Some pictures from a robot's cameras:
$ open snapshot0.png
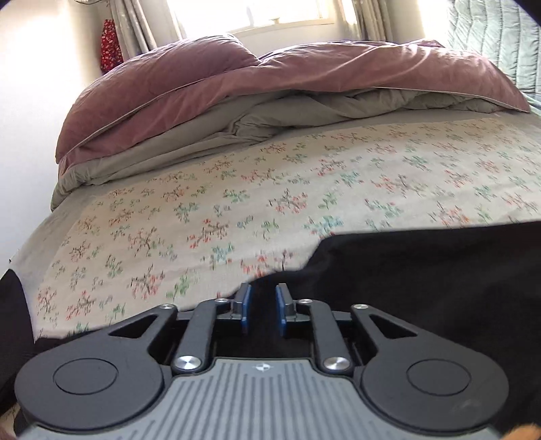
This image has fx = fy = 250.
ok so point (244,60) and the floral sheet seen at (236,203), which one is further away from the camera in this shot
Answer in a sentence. Point (244,60) is the more distant one.
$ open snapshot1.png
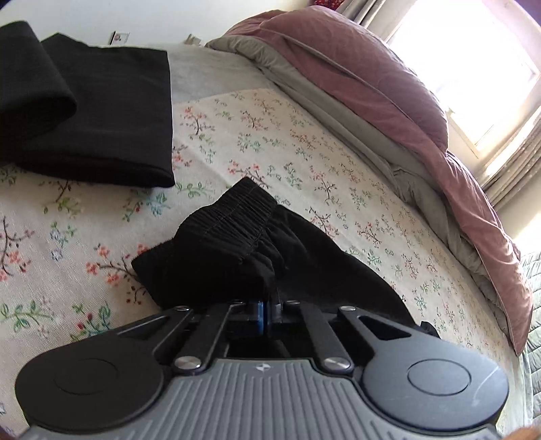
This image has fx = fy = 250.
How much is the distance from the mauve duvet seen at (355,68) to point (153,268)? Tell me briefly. 66.2 cm or so.
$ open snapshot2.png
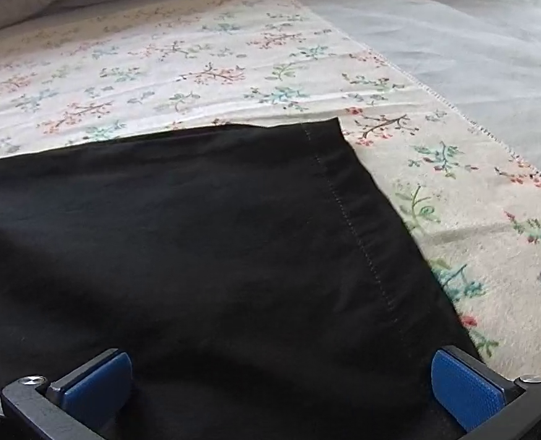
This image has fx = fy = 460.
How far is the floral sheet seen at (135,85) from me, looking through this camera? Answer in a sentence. The depth is 35.3 cm.
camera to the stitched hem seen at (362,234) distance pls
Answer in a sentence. Its depth is about 19.6 cm.
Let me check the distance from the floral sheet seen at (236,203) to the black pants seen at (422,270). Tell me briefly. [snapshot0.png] About 24.6 cm apart.
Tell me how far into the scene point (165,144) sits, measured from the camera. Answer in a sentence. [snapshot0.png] The depth is 53.2 cm.
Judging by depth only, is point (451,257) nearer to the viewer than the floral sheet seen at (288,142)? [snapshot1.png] Nope.
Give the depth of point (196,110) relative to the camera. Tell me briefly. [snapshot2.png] Roughly 30.8 cm from the viewpoint.
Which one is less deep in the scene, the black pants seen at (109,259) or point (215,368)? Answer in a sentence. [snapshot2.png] That would be point (215,368).
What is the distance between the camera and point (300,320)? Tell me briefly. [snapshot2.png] Somewhere near 16.1 cm.
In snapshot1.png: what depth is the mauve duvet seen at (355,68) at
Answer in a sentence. I'd say 52.5 cm.
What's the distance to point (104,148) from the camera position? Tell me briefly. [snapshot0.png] About 56.4 cm.
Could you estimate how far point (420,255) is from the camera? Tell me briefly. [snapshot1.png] Estimated at 42.3 cm.
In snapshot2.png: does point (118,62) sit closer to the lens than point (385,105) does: Nope.
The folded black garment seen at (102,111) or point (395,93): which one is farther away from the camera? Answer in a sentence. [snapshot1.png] I'd go with point (395,93).
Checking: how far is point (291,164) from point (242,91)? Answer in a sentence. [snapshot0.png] My estimate is 21.9 cm.
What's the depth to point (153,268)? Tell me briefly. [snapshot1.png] 15.0 cm, roughly.
